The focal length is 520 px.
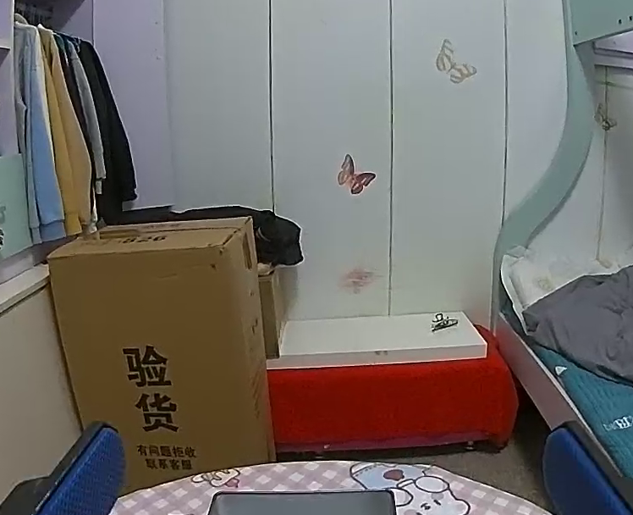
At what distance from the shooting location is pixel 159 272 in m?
1.05

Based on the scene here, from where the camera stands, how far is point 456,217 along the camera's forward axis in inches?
67.85

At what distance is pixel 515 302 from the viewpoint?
62.52 inches

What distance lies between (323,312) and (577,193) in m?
1.00

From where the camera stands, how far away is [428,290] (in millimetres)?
1787

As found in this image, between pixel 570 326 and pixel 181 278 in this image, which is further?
pixel 570 326

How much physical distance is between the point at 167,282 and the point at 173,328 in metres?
0.10

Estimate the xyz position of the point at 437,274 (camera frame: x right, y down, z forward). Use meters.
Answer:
(0.419, 0.058, 1.774)

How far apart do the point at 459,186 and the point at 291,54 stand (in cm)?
70.5

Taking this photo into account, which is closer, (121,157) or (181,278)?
(181,278)

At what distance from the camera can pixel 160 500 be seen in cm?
46.7

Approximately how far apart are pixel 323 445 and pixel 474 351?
544 mm

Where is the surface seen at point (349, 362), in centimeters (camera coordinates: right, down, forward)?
(9.6, 31.0, 153.1)

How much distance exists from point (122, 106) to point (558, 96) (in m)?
1.45

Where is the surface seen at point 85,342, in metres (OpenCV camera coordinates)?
(-0.528, 0.189, 1.102)

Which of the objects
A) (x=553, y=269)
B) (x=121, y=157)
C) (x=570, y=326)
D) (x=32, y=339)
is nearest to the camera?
(x=32, y=339)

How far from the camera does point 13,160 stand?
1093 millimetres

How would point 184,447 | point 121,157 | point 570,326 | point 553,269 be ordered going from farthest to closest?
point 553,269, point 121,157, point 570,326, point 184,447

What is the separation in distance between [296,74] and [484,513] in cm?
148.3

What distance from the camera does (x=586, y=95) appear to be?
5.178 feet

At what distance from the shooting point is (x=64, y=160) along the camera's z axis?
1.21 m

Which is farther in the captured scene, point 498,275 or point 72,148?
point 498,275

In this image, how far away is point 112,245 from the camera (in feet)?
3.65
